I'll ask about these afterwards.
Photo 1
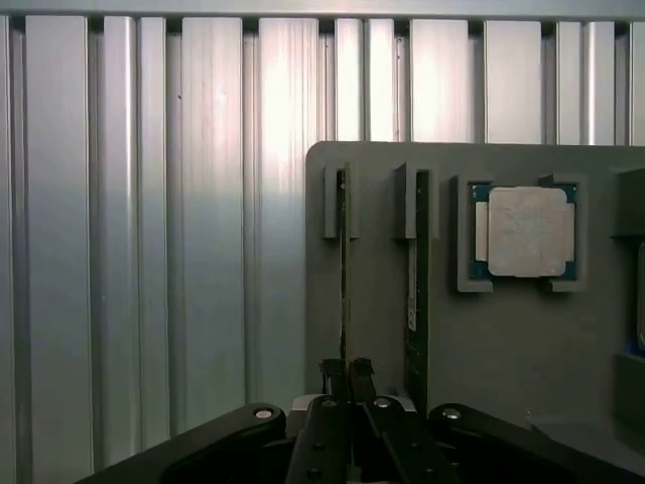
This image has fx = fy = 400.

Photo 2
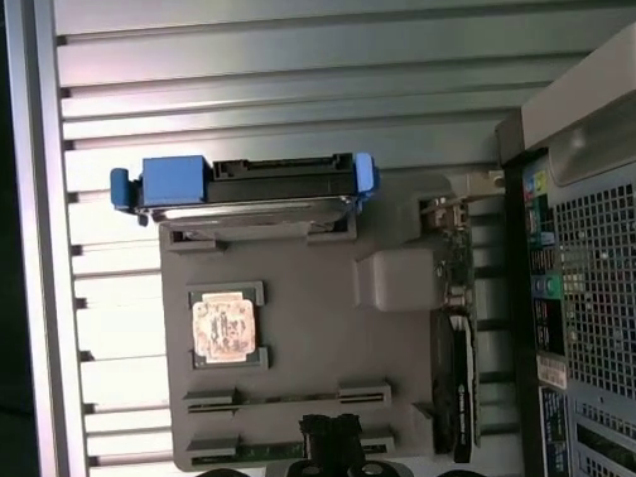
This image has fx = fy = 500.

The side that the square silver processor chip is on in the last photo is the left.
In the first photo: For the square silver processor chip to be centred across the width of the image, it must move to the left.
